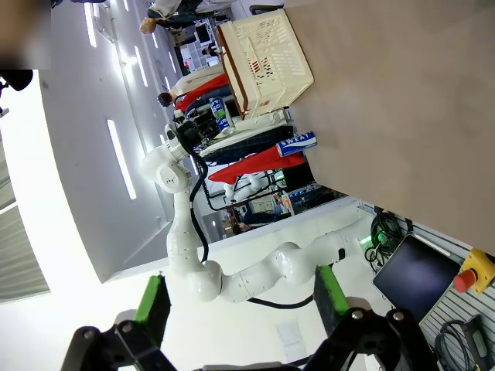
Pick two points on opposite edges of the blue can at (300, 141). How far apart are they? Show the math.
Actual span: about 13.7 cm
Edges: (277, 150), (315, 137)
Span in the image = sqrt((315 - 277)^2 + (150 - 137)^2) = 40 px
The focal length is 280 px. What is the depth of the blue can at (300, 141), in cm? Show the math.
Distance from the camera = focal length * actual span / span in the image = 280 * 13.7 / 40 = 95.9 cm
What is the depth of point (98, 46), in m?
3.37
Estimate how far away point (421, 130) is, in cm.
35.7
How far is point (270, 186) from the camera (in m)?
3.39
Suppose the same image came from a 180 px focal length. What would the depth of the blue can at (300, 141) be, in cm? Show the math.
Distance from the camera = focal length * actual span / span in the image = 180 * 13.7 / 40 = 61.6 cm
